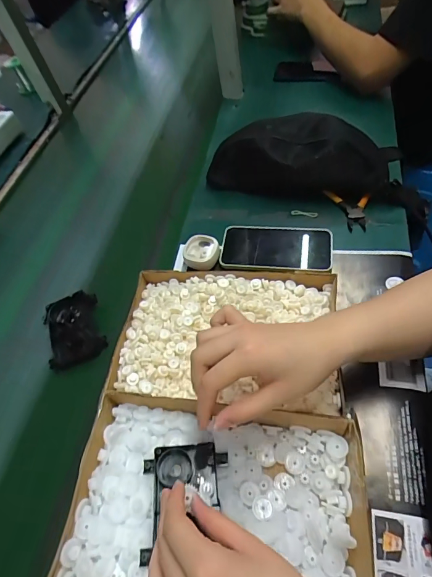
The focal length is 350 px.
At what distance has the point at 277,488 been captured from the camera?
0.35m

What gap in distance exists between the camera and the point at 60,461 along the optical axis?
0.76m

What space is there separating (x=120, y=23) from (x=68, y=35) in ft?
0.79

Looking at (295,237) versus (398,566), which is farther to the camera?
(295,237)

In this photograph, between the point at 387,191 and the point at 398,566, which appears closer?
the point at 398,566

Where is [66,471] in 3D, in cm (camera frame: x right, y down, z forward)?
(-31.8, 38.9, 75.4)

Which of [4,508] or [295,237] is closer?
[295,237]

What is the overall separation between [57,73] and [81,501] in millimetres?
1340

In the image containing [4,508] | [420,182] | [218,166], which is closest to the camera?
[218,166]

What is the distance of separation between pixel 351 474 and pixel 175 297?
0.899 ft

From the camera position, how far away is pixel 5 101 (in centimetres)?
82.6

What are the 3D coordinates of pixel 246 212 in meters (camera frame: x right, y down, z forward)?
(0.050, -0.124, 0.579)

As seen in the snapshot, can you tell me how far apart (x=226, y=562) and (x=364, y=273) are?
14.94 inches

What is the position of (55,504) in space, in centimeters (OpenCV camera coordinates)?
(-32.9, 44.1, 72.5)

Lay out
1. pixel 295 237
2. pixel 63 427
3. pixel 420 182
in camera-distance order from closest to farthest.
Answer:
pixel 295 237 → pixel 63 427 → pixel 420 182

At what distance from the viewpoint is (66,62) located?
3.828ft

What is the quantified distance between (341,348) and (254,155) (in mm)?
346

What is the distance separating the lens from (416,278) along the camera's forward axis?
0.38 meters

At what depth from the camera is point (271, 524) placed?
331 mm

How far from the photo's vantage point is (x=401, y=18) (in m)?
0.58

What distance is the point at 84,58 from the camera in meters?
1.11

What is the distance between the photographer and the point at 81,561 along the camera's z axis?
1.058 ft

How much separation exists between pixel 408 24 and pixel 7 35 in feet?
2.35
